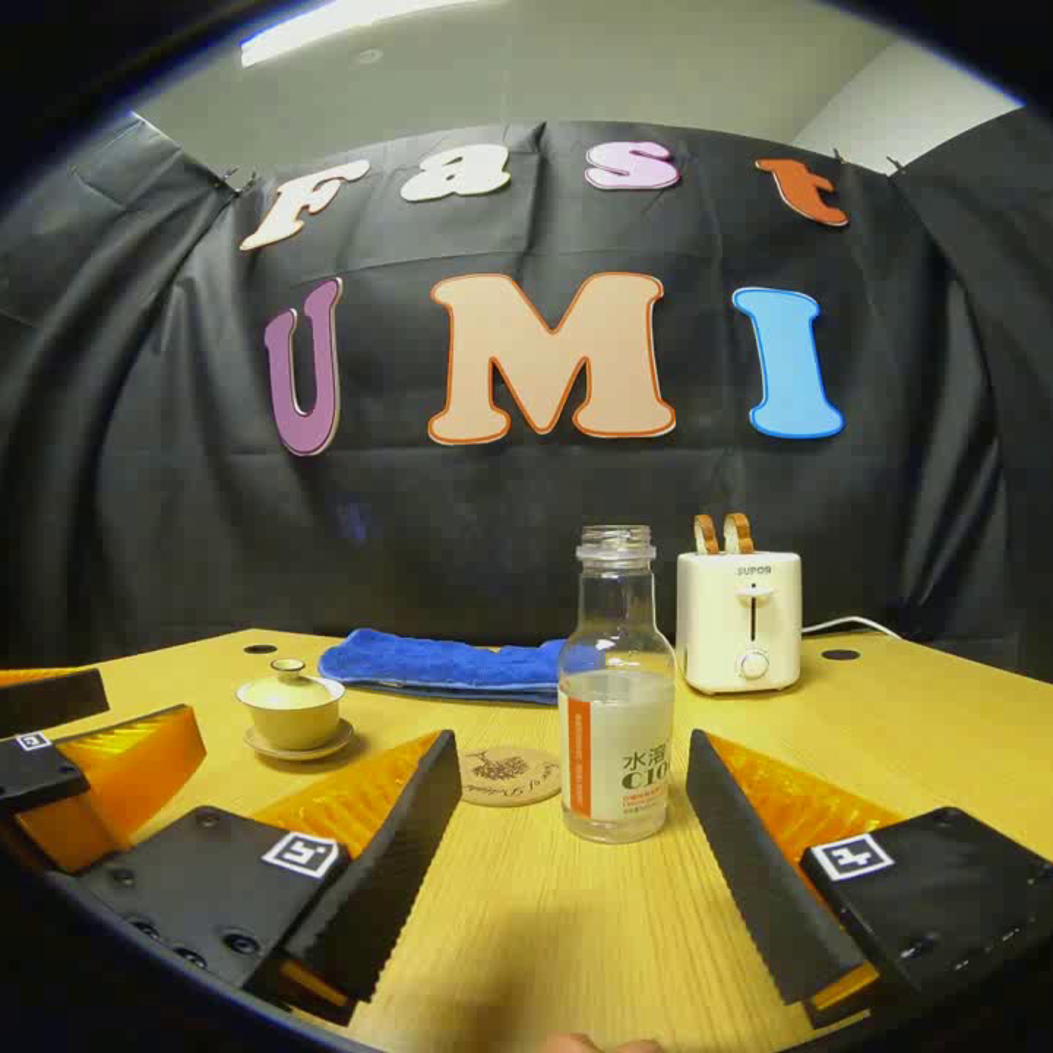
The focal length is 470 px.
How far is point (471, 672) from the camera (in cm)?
47.0
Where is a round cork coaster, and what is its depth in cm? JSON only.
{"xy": [514, 777], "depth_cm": 29.1}
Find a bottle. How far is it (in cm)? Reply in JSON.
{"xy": [617, 653], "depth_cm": 22.0}
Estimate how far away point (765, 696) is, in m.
0.437
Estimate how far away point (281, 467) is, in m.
0.666
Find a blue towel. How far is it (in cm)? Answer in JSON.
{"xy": [378, 660], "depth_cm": 48.0}
